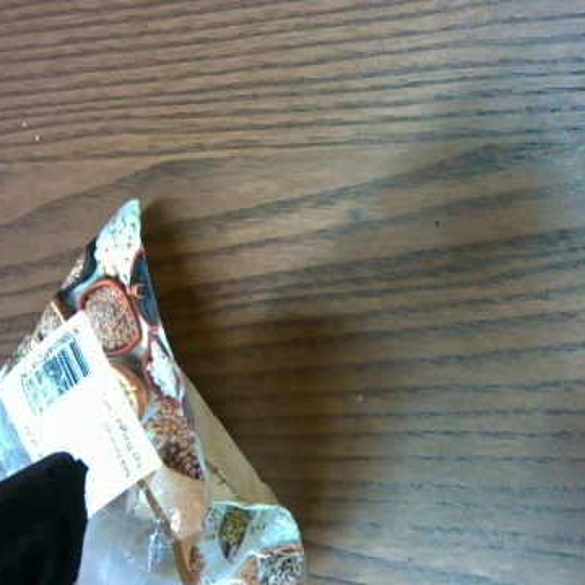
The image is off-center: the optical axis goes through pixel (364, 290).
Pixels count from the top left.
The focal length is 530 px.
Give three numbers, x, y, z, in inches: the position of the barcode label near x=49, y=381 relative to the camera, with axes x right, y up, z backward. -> (-3.4, -1.0, -5.7)
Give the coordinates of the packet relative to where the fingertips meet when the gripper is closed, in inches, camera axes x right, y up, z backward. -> (-1.7, -1.0, -1.5)
